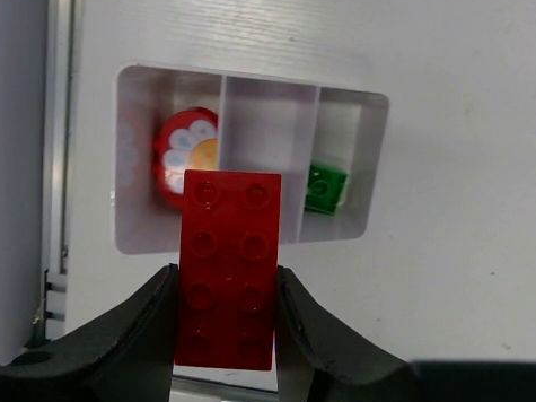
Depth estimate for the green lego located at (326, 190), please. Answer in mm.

The camera is separated from the green lego located at (326, 190) by 324 millimeters.

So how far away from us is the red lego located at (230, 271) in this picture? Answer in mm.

Measured from the camera, the red lego located at (230, 271) is 138 millimeters away.

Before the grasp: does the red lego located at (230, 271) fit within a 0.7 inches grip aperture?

no

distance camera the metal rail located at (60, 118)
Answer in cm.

From where the picture was taken, the metal rail located at (60, 118) is about 35.1 centimeters away.

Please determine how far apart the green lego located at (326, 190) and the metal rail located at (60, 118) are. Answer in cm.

The vector from the green lego located at (326, 190) to the metal rail located at (60, 118) has a length of 21.8 centimeters.

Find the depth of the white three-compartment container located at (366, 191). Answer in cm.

Relative to the camera, the white three-compartment container located at (366, 191) sits at a depth of 29.2 centimeters.

